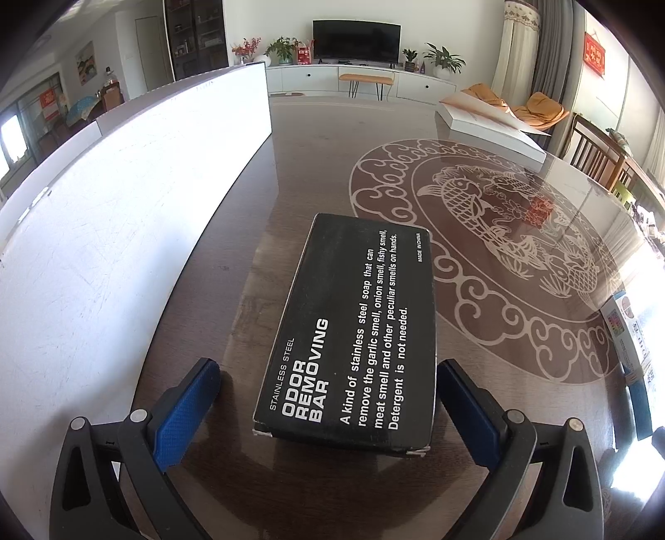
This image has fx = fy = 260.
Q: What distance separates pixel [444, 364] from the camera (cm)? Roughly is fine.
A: About 10 centimeters
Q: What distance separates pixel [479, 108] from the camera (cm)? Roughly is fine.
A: About 33 centimeters
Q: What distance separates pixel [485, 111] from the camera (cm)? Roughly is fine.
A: About 33 centimeters
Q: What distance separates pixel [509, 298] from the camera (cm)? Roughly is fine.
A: About 14 centimeters
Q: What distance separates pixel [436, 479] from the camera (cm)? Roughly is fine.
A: About 8 centimeters
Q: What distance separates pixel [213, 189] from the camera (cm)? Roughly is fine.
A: About 18 centimeters
